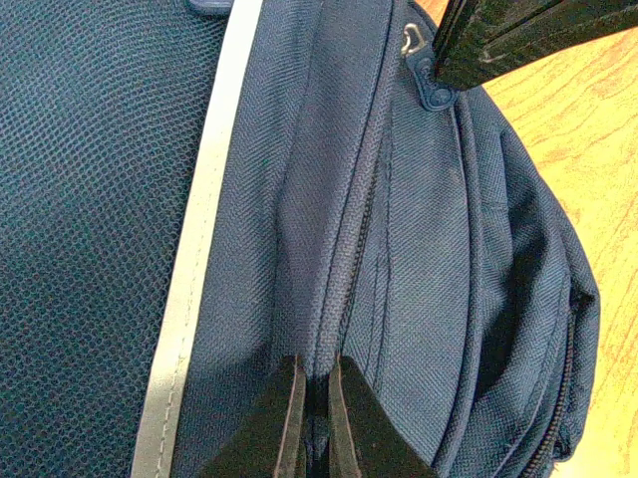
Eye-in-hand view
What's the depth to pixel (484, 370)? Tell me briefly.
Depth: 5.0 inches.

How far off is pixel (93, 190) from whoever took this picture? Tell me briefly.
Close to 4.0 inches.

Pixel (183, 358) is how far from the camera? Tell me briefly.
Depth: 3.9 inches.

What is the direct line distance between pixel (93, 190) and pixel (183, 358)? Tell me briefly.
It comes to 2.0 inches.

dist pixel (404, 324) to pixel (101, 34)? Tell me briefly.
My estimate is 4.8 inches.

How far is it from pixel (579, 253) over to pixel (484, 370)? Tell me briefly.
Somewhere around 2.5 inches.

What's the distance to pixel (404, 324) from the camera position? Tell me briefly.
It's 4.4 inches away.

